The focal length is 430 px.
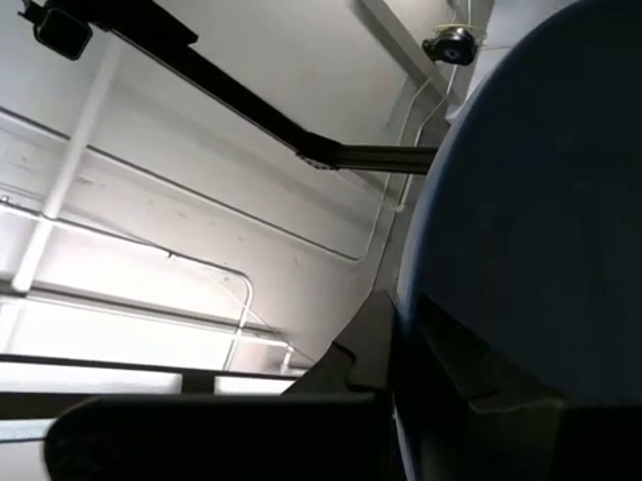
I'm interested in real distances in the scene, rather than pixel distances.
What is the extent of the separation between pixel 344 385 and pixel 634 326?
0.129 metres

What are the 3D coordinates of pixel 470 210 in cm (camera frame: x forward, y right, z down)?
(11.2, 3.9, -0.8)

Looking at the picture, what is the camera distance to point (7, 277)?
1620 mm

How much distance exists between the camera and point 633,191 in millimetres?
137

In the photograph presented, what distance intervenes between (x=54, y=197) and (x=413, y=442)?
6.183 ft

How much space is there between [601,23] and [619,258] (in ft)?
0.245

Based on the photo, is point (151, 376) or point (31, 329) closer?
point (151, 376)

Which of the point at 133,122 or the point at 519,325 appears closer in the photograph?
the point at 519,325

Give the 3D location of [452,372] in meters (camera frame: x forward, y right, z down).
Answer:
(0.066, 0.021, 0.021)

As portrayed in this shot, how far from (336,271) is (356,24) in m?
1.447

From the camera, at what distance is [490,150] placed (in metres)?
0.110

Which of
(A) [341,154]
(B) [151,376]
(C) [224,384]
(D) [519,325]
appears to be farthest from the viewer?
(C) [224,384]

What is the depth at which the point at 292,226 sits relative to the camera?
2.426 meters

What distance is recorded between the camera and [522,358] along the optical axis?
0.412 ft

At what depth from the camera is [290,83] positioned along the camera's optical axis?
7.325 feet

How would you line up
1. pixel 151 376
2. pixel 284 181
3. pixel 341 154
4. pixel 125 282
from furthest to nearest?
pixel 284 181, pixel 125 282, pixel 151 376, pixel 341 154

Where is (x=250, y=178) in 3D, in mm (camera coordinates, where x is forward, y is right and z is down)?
(2194, -346, -310)

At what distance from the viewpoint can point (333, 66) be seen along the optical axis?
239.3 centimetres

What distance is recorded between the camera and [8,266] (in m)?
1.618

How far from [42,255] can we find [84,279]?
17.7 cm

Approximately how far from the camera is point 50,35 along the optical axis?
19.98 inches

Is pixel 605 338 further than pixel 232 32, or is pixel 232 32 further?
pixel 232 32

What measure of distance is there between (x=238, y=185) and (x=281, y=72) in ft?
1.983
